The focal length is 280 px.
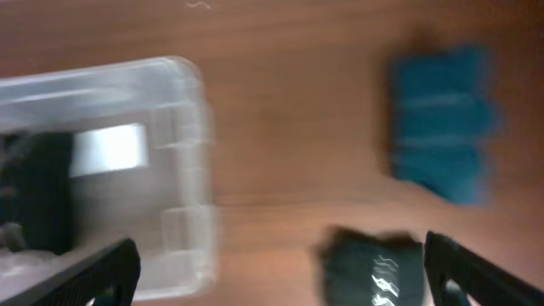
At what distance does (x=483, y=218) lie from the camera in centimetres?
43.0

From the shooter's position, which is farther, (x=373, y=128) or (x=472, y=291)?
(x=373, y=128)

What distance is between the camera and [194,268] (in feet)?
1.420

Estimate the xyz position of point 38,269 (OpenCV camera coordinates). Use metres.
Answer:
(-0.347, 0.176, 0.410)

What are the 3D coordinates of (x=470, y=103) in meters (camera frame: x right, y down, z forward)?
(0.288, -0.070, 0.392)

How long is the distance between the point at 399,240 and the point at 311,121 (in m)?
0.234

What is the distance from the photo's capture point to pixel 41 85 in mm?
343

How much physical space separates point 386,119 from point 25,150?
561mm

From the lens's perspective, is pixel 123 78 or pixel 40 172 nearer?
pixel 123 78

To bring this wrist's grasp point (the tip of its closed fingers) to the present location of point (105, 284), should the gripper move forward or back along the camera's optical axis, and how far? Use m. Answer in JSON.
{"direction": "back", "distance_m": 0.017}

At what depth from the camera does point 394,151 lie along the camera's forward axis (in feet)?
1.451

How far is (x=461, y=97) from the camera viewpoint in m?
0.394

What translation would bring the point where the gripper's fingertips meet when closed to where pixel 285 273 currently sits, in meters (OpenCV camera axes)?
(0.025, 0.156, 0.337)

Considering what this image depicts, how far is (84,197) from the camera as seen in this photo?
45.3 cm

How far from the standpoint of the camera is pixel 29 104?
398mm

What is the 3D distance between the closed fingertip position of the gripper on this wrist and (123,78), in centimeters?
34.4

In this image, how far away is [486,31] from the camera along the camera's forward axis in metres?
0.460

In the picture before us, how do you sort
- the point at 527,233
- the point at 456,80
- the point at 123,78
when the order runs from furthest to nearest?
the point at 527,233
the point at 456,80
the point at 123,78

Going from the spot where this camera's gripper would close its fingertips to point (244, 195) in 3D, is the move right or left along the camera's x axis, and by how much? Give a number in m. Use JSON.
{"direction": "left", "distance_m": 0.040}

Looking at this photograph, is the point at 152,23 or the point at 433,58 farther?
the point at 152,23

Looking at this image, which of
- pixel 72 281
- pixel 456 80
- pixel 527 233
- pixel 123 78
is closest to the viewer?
pixel 72 281

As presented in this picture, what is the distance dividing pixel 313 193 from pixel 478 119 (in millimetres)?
261

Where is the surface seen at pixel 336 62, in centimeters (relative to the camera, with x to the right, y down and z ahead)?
(11.2, -15.1, 46.4)

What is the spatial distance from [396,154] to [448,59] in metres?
0.156

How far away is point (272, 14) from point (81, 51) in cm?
34.4

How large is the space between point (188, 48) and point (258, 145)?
211mm

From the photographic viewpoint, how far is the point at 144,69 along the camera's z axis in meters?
0.335
